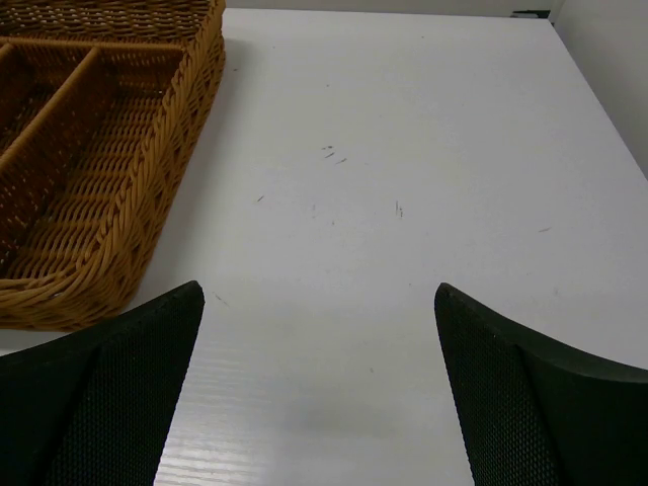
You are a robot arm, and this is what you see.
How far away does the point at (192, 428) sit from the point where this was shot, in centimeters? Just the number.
23.3
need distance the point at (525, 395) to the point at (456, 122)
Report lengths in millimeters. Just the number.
373
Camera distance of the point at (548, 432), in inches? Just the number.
2.7
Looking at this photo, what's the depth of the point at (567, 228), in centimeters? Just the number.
32.7
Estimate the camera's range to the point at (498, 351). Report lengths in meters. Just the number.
0.090
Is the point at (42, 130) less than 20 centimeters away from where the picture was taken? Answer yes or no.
no
